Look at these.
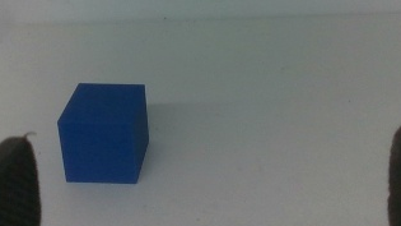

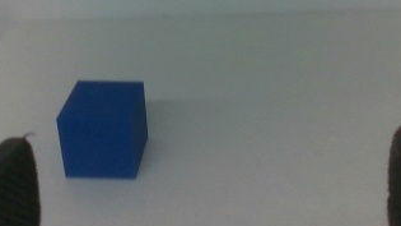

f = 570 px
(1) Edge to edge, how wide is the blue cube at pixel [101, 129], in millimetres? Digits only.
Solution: 64
